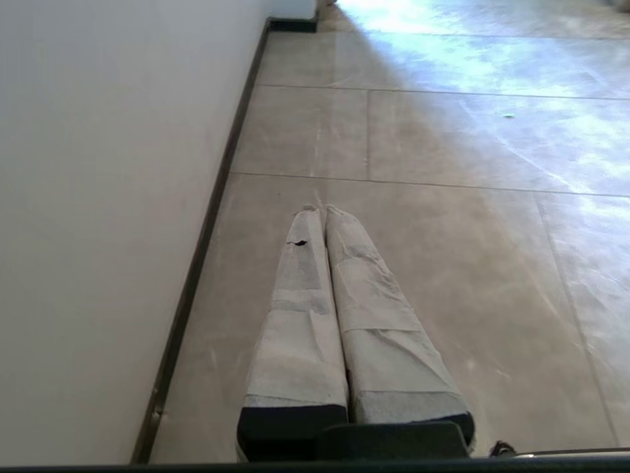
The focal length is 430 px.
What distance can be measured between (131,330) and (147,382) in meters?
0.12

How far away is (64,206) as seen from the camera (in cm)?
44.2

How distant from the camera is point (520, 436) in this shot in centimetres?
72.4

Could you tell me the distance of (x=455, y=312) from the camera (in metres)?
0.87

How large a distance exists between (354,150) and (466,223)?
0.35m

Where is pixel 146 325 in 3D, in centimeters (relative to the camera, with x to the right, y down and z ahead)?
(-27.4, 14.4, 67.2)

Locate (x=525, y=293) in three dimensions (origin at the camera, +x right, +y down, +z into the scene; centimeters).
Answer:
(42.4, 11.6, 90.0)

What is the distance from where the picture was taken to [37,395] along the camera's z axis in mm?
415

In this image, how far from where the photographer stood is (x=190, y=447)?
0.69 metres

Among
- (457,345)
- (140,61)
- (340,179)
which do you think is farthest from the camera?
(340,179)

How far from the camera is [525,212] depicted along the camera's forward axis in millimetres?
1040

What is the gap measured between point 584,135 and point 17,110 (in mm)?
1328

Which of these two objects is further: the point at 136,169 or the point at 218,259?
the point at 218,259

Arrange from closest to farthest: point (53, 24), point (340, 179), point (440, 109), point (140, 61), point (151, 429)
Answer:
1. point (53, 24)
2. point (140, 61)
3. point (151, 429)
4. point (340, 179)
5. point (440, 109)

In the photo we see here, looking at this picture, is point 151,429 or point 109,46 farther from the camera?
point 151,429

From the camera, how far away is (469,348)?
820mm

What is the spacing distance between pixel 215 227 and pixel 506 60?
3.725 ft

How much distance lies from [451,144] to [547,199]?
0.903 ft

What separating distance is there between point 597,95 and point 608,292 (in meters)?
0.73

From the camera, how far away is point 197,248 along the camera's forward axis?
91.1cm

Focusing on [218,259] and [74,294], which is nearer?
[74,294]

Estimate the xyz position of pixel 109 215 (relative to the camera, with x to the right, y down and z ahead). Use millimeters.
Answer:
(-267, -27, 538)

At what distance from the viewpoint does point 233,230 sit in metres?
0.99
